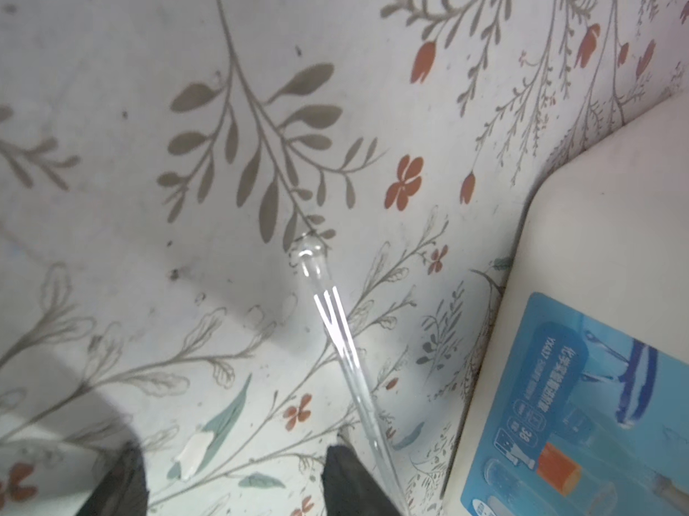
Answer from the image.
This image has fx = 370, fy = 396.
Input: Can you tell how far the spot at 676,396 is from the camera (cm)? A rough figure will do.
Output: It's roughly 18 cm from the lens.
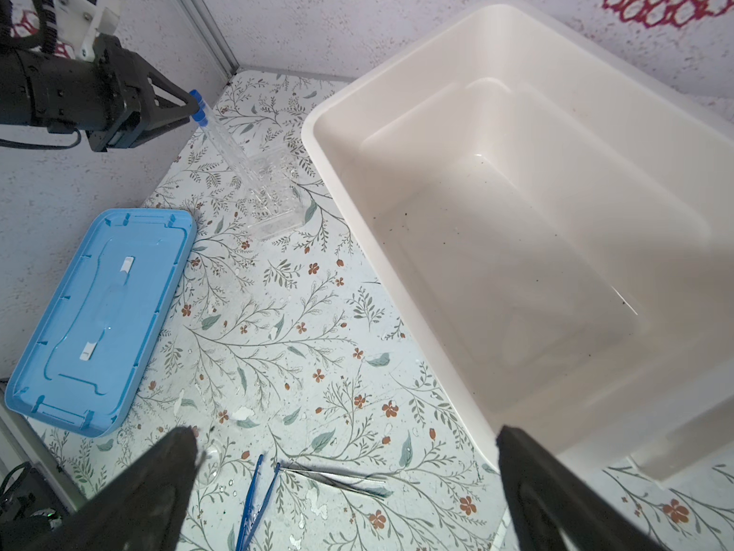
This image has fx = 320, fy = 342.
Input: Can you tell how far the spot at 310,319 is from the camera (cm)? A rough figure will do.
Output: It's roughly 42 cm from the lens.
